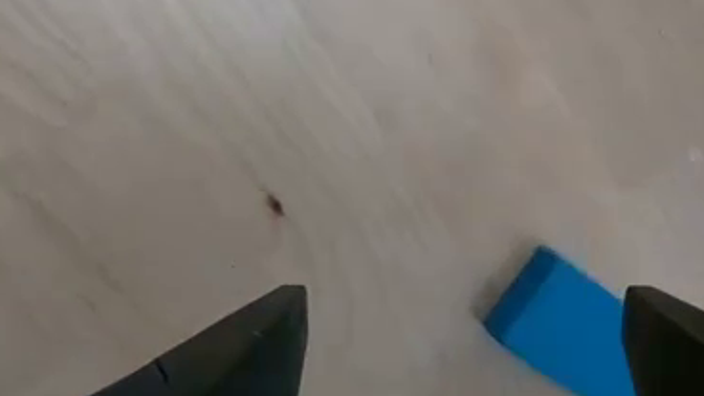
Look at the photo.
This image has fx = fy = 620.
lateral correction for the blue block at (569, 335) = Right.
Cam view up-or-down from the gripper axis for the blue block at (569, 335) = Down.
the blue block at (569, 335) depth = 0.172 metres.
